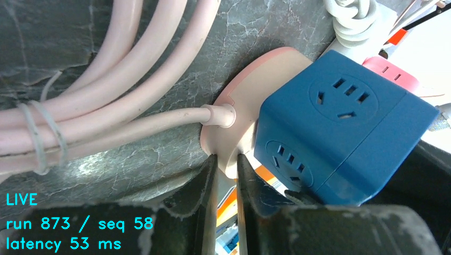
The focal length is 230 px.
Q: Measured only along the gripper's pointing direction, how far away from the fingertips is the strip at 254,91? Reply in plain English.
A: The forward offset of the strip at 254,91 from the gripper's fingertips along the tool axis is 1.6 cm.
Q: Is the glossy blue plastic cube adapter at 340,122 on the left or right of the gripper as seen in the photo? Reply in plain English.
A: Relative to the end effector, the glossy blue plastic cube adapter at 340,122 falls on the right.
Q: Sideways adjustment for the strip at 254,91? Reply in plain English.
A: To be in line with the strip at 254,91, the fingertips should slide 1.6 cm right.
